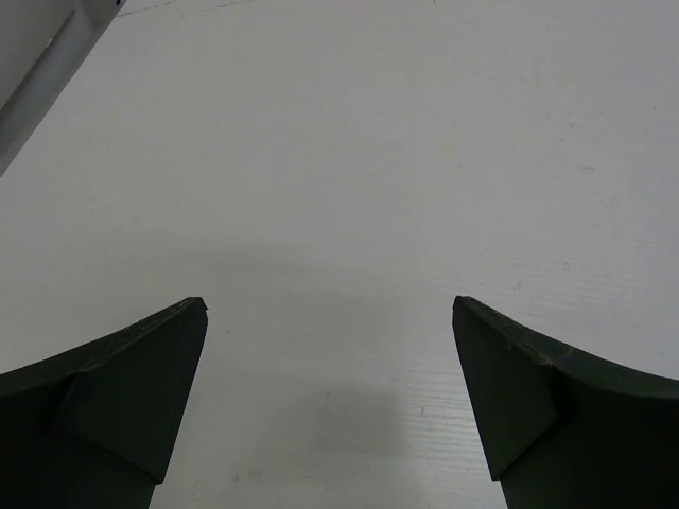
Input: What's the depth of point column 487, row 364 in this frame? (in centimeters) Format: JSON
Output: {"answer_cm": 11.5}
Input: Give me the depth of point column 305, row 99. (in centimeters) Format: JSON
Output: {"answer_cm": 31.4}
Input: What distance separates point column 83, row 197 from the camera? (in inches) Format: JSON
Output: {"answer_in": 10.4}
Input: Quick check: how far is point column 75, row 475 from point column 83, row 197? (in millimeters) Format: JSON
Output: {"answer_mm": 232}
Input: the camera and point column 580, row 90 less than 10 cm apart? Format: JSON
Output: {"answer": false}
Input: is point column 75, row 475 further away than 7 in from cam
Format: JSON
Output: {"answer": false}
